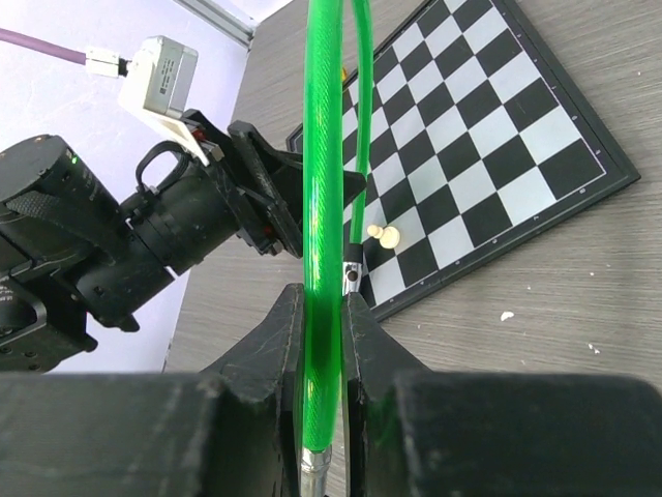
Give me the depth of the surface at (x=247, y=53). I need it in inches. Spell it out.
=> Thirty-eight inches.
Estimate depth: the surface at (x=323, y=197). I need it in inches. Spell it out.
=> Five inches.
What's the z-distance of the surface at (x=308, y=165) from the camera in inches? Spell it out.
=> Five inches.
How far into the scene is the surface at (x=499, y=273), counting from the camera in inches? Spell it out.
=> Fourteen inches.
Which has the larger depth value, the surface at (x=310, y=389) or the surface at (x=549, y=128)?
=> The surface at (x=549, y=128).
